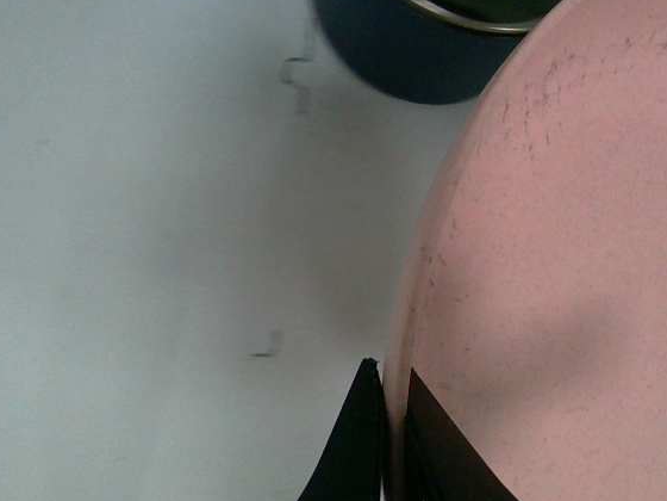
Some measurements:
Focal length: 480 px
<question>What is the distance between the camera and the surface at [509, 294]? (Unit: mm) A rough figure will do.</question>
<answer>128 mm</answer>
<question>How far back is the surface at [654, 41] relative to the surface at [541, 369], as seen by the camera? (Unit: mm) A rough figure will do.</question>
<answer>22 mm</answer>
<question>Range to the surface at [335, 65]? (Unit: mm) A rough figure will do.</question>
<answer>317 mm</answer>
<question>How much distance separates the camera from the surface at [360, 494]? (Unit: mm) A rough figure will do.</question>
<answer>64 mm</answer>
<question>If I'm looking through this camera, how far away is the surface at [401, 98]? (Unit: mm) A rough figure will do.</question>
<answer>314 mm</answer>
